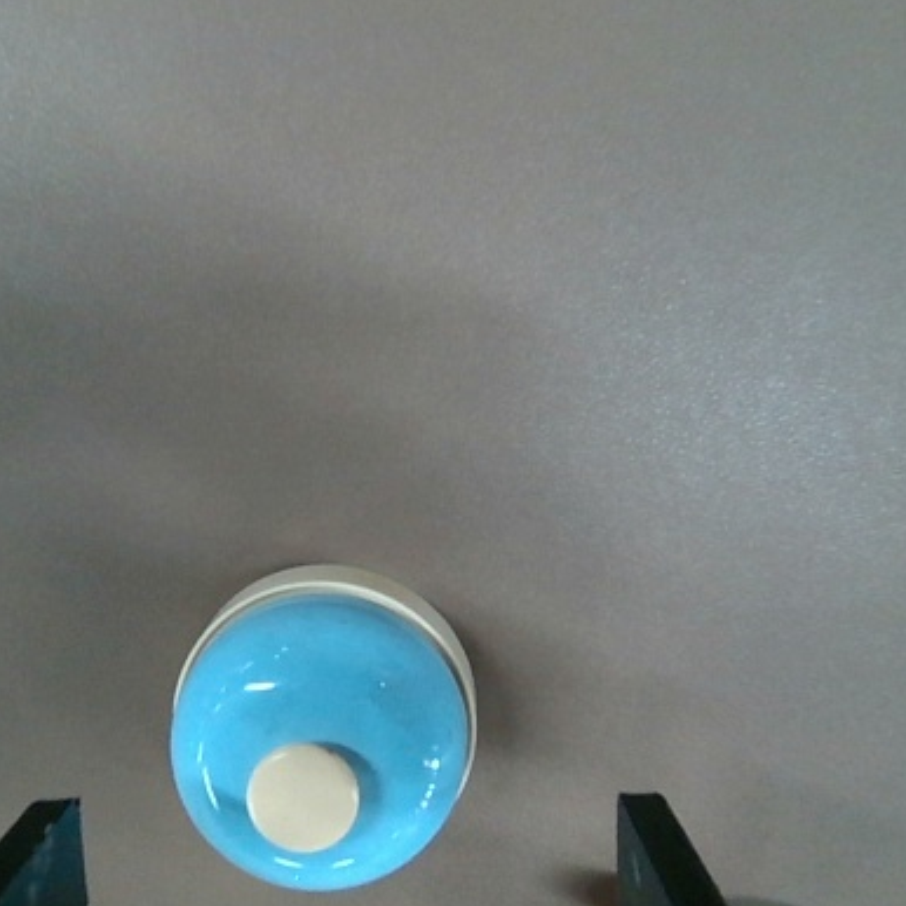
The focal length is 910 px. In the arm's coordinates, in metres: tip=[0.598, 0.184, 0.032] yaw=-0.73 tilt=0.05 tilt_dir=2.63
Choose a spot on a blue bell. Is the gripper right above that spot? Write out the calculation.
Blue bell: pixel (325, 726)
Spot straight below the gripper: (349, 813)
Gap right in the image ≈ -0.004 m
Gap up in the image ≈ 0.018 m
Image right, in the arm's axes = (cos(yaw), sin(yaw)) = (cos(-0.73), sin(-0.73)) = (0.745, -0.667)
Image up, in the arm's axes = (-sin(yaw), cos(yaw)) = (0.667, 0.745)
Move = gap right × image right + gap up × image up = -0.004 × (0.745, -0.667) + 0.018 × (0.667, 0.745) = (0.009, 0.016) m
Target = tip + move = (0.598, 0.184) + (0.009, 0.016) = (0.607, 0.200) m
Length of the move = √(0.009² + 0.016²) = 0.018 m
Lined up (within 0.02 m)? 0.018 < 0.02, so yes
